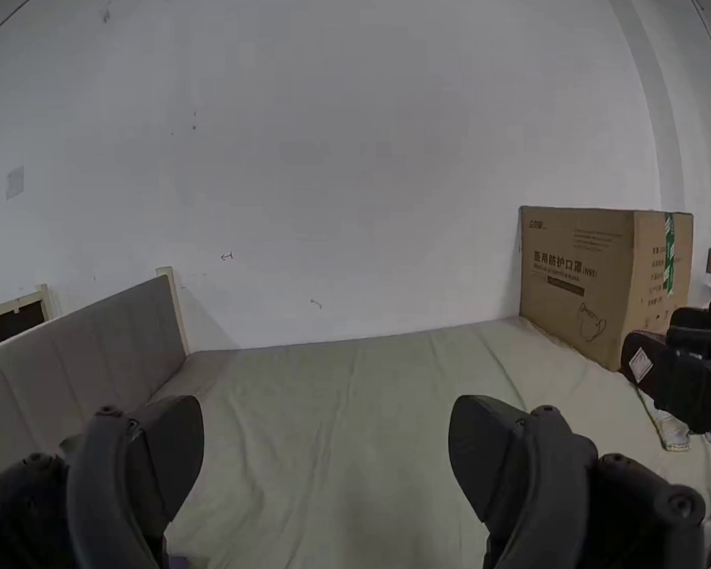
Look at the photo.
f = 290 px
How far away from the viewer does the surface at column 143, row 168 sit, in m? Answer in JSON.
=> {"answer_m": 0.941}
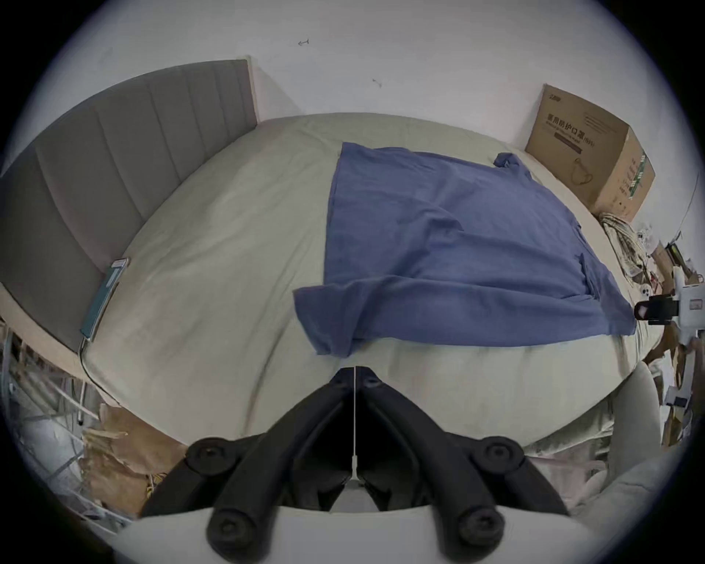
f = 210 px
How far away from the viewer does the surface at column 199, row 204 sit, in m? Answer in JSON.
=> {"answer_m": 0.315}
